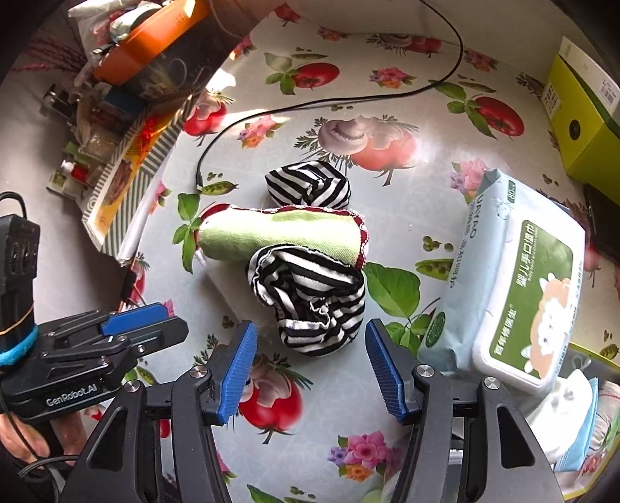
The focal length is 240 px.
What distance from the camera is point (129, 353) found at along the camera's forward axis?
9.9cm

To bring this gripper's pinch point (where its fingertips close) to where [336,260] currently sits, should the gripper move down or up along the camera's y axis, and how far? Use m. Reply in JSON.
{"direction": "up", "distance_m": 0.038}

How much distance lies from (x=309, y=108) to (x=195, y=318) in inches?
10.50

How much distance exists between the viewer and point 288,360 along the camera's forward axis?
0.18 meters

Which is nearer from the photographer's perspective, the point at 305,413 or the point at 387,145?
the point at 305,413

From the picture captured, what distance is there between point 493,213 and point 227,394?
16.0 centimetres

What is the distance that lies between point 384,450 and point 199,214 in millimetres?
300

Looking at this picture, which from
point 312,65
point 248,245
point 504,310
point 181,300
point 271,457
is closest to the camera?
point 504,310

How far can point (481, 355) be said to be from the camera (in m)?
0.09

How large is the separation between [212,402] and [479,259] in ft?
0.47

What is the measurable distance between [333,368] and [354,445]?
2.81 inches

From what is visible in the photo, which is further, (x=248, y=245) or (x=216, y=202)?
(x=216, y=202)

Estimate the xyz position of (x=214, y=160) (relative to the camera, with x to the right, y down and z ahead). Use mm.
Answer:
(-120, -129, 263)

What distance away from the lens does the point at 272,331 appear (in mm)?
191

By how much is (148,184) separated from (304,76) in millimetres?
298

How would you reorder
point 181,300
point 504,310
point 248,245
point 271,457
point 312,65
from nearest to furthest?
point 504,310
point 248,245
point 271,457
point 181,300
point 312,65

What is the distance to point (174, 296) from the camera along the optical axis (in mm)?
236

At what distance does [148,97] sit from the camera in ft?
1.18

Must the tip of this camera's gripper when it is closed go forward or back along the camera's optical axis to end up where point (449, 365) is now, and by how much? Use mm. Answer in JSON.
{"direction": "back", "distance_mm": 28}

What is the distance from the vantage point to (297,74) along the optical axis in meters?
0.26

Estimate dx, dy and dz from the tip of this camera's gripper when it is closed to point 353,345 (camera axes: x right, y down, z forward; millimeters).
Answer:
(32, 26, 40)

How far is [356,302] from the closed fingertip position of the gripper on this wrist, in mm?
34

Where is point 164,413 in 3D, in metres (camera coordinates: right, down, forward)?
(-0.052, 0.054, 0.061)

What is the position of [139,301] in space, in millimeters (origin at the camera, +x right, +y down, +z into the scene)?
(-227, 52, 257)

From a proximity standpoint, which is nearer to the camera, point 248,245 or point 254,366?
point 248,245

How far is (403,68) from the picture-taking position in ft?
0.72

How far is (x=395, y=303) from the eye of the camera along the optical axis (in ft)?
0.55
